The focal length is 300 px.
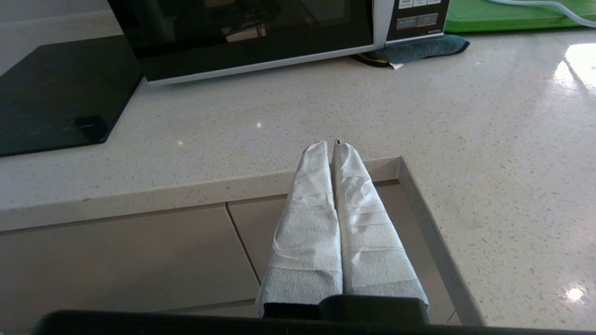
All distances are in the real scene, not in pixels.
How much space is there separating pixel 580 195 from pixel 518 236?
9.1cm

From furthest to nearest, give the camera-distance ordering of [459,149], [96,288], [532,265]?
1. [96,288]
2. [459,149]
3. [532,265]

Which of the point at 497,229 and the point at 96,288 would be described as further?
the point at 96,288

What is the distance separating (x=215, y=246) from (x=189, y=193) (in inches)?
4.51

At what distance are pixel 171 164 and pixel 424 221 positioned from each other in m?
0.305

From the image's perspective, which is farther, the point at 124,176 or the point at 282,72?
the point at 282,72

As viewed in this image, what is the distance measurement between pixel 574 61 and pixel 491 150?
0.279 meters

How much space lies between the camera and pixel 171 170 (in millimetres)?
369

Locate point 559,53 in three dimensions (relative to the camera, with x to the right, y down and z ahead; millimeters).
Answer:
(422, -189, 482)

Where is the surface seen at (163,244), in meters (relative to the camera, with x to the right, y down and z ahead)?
(-0.188, 0.104, 0.412)

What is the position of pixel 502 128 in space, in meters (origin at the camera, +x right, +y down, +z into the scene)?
(0.251, -0.051, 0.369)

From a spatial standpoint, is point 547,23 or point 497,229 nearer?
point 497,229

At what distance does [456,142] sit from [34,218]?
1.668ft

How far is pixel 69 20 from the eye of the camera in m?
0.751

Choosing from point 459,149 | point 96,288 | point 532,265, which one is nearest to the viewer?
point 532,265

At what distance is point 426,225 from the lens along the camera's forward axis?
0.301m

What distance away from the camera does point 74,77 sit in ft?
1.896

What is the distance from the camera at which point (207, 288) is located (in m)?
0.512

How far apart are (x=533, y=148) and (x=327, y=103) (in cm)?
25.9

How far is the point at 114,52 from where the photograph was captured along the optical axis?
0.631m

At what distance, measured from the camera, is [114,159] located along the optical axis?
15.62 inches

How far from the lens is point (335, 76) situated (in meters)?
0.492

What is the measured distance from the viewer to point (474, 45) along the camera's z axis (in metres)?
0.524
